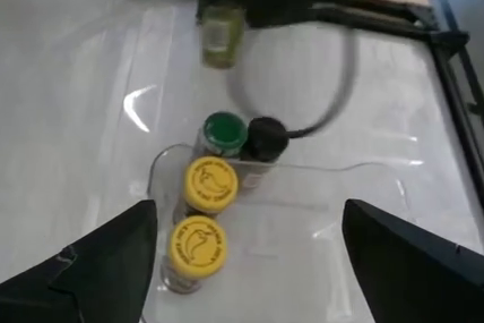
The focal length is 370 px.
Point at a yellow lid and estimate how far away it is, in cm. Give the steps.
Position in the image: (197, 245)
Opposite edges: (198, 215), (198, 278)
Apparent size = 278 - 215 = 63 px
Actual size ≈ 5.0 cm
Depth = focal length × actual size / apparent size = 370 × 5.0 / 63 = 29.4 cm
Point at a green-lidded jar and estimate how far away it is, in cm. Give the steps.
Position in the image: (222, 132)
Opposite edges: (199, 133), (247, 135)
Apparent size = √((247 - 199)² + (135 - 133)²) = 48 px
Actual size ≈ 4.7 cm
Depth = focal length × actual size / apparent size = 370 × 4.7 / 48 = 36.2 cm
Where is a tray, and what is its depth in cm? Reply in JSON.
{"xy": [283, 298], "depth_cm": 40.5}
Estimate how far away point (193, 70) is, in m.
0.53
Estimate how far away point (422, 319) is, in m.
0.07
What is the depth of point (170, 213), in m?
0.42
